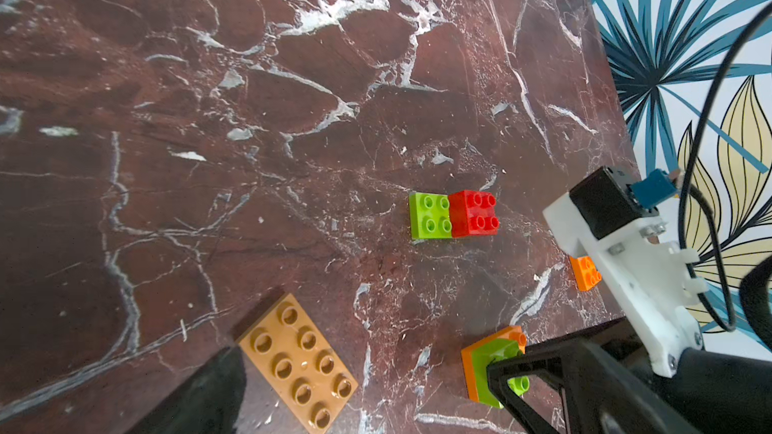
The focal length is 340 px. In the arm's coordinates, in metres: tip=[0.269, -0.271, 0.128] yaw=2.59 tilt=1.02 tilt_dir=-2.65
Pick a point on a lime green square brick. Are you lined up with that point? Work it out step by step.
Lime green square brick: at (426, 205)
Going straight down, the gripper lands at: (276, 335)
Gap right in the image: about 0.098 m
Gap up in the image: about 0.078 m
Image right, in the arm's axes = (cos(yaw), sin(yaw)) = (cos(2.59), sin(2.59)) = (-0.852, 0.524)
Image up, in the arm's axes = (-sin(yaw), cos(yaw)) = (-0.524, -0.852)
Move = gap right * image right + gap up * image up = 0.098 * (-0.852, 0.524) + 0.078 * (-0.524, -0.852) = (-0.124, -0.015) m
New position = tip + move = (0.269, -0.271) + (-0.124, -0.015) = (0.145, -0.286) m
Distance to move = sqrt((-0.124)^2 + (-0.015)^2) = 0.125 m
Lined up (within 0.02 m)? 0.125 >= 0.02, so no
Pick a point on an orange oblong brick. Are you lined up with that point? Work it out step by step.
Orange oblong brick: at (588, 278)
Going straight down, the gripper lands at: (276, 335)
Gap right in the image: about 0.329 m
Gap up in the image: about 0.037 m
Image right, in the arm's axes = (cos(yaw), sin(yaw)) = (cos(2.59), sin(2.59)) = (-0.852, 0.524)
Image up, in the arm's axes = (-sin(yaw), cos(yaw)) = (-0.524, -0.852)
Move = gap right * image right + gap up * image up = 0.329 * (-0.852, 0.524) + 0.037 * (-0.524, -0.852) = (-0.300, 0.141) m
New position = tip + move = (0.269, -0.271) + (-0.300, 0.141) = (-0.031, -0.130) m
Distance to move = sqrt((-0.300)^2 + 0.141^2) = 0.331 m
Lined up (within 0.02 m)? 0.331 >= 0.02, so no
